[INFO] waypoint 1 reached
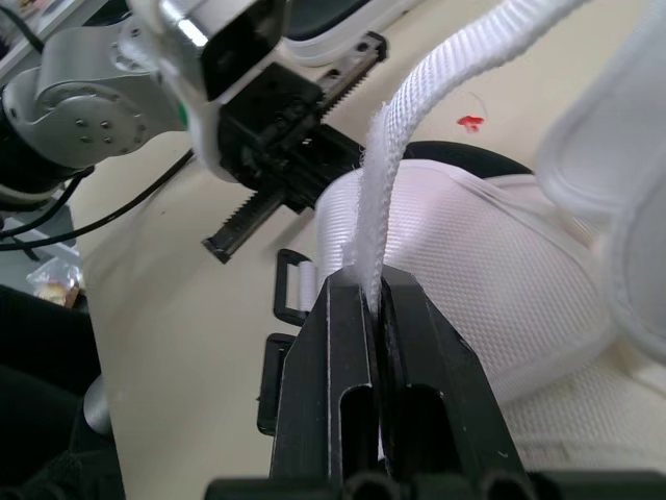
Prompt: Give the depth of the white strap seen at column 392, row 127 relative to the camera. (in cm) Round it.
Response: I'd say 7 cm.

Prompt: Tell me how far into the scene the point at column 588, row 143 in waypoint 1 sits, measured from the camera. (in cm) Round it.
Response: Its depth is about 10 cm.

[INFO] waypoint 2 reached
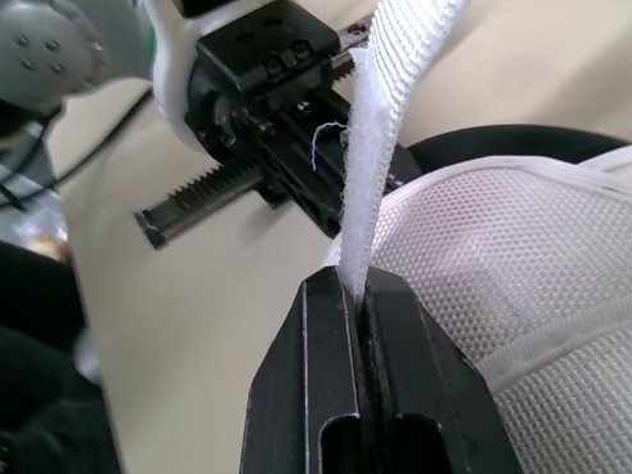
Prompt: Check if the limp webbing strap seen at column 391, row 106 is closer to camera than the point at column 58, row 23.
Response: Yes

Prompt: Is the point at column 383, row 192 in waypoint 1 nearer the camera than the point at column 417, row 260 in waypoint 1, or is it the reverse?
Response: The point at column 383, row 192 in waypoint 1 is nearer.

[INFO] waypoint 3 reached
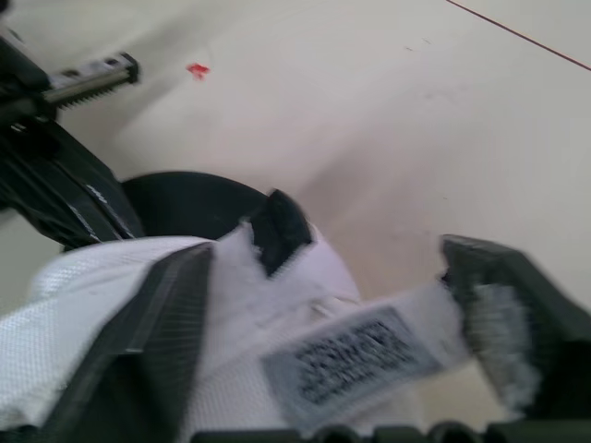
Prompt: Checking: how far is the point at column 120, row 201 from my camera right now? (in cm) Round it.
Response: About 13 cm.

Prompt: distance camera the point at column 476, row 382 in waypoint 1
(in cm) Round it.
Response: Its depth is about 6 cm.

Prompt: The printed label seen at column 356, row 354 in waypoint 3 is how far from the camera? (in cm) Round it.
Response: 7 cm from the camera.

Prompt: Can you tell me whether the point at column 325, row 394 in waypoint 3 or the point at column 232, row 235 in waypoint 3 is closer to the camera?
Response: The point at column 325, row 394 in waypoint 3 sits closer.

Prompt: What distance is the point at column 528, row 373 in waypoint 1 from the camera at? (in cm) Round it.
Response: The depth is 11 cm.

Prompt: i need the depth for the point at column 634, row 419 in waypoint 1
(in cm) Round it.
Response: Estimated at 11 cm.

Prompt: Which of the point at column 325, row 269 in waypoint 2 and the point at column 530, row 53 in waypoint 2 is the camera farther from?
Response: The point at column 530, row 53 in waypoint 2 is further.

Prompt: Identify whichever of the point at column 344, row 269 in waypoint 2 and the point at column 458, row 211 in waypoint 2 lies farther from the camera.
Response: The point at column 458, row 211 in waypoint 2 is farther.

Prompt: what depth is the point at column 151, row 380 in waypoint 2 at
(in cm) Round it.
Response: Maybe 22 cm.

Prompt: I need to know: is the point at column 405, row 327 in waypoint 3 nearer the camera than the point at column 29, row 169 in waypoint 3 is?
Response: Yes

